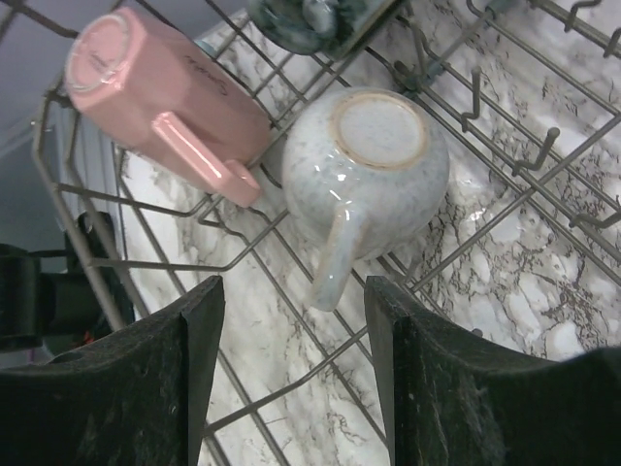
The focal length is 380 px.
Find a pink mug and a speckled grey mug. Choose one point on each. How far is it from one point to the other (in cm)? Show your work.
Pink mug: pixel (139, 78), depth: about 19.5 cm
Speckled grey mug: pixel (367, 167), depth: about 18.4 cm
Difference across the image: about 12.5 cm
Depth difference = 19.5 - 18.4 = 1.1 cm
Straight-line distance = sqrt(difference across the image^2 + depth difference^2) = sqrt(12.5^2 + 1.1^2) = 12.5 cm
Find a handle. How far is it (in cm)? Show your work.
Pixel: (229, 179)
Edge pixels: (158, 116), (255, 200)
Apparent size = sqrt((255 - 158)^2 + (200 - 116)^2) = 128 px
Physical size: about 7.2 cm
Depth = focal length * physical size / apparent size = 380 * 7.2 / 128 = 21.4 cm
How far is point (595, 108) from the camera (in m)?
0.255
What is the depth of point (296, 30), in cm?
19.7
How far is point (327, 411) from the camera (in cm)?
30.2
